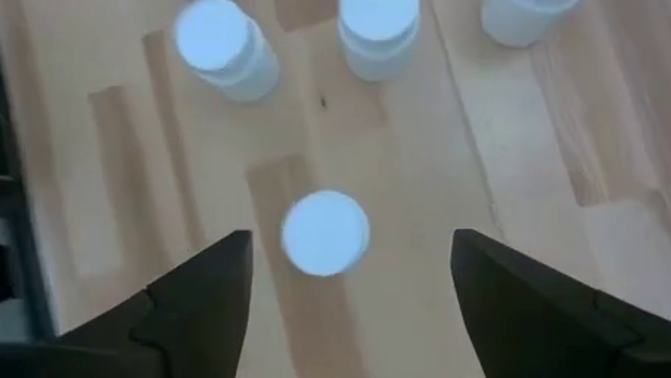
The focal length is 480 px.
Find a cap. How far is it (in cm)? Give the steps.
Location: (325, 236)
Opposite edges: (294, 264), (356, 202)
Span in the image = √((356 − 294)² + (264 − 202)²) = 88 px
True span ≈ 3.8 cm
Distance from the camera = focal length × true span ÷ span in the image = 480 × 3.8 ÷ 88 = 20.7 cm
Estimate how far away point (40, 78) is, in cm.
31.1
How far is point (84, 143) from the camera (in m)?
0.303
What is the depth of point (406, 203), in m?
0.275
